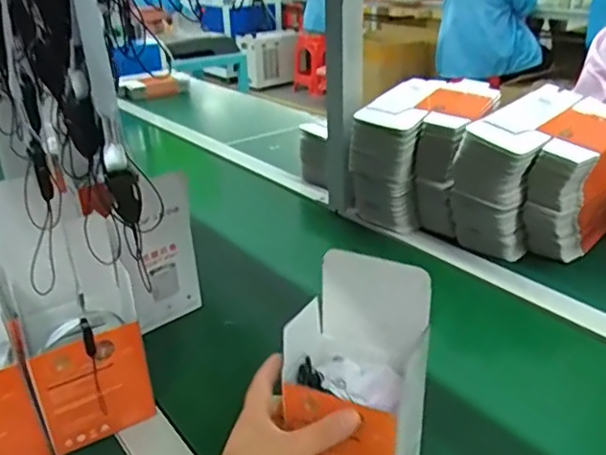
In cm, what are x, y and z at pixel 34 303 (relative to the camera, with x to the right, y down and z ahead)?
(-21.9, 6.2, 47.5)

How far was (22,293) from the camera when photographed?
1.536 ft

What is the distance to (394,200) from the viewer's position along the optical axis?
2.675 ft

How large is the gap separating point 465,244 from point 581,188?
15.9cm

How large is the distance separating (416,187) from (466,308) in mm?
191

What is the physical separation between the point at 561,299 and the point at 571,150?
0.178 m

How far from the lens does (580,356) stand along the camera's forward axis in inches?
33.25

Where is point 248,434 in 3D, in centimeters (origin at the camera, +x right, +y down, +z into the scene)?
(-3.7, 14.2, 40.3)

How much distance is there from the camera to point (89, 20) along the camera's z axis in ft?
0.678

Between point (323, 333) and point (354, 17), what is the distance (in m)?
0.499

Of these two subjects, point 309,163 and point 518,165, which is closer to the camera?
point 518,165

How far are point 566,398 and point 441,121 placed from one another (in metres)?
0.442

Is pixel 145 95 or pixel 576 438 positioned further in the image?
pixel 145 95

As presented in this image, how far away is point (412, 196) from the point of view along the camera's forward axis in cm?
83.1

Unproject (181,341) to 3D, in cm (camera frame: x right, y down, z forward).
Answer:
(-13.7, 12.9, 66.2)

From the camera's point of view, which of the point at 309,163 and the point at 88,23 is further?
the point at 309,163

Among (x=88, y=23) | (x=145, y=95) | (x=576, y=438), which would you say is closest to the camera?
(x=88, y=23)

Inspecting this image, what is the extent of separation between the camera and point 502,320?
0.851 metres

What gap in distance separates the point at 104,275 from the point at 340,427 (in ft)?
0.821

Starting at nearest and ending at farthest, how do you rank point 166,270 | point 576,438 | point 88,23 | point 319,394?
1. point 88,23
2. point 319,394
3. point 166,270
4. point 576,438

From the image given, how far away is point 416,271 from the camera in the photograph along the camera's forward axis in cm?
40.1

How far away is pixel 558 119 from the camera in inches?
30.07

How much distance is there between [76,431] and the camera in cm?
47.8
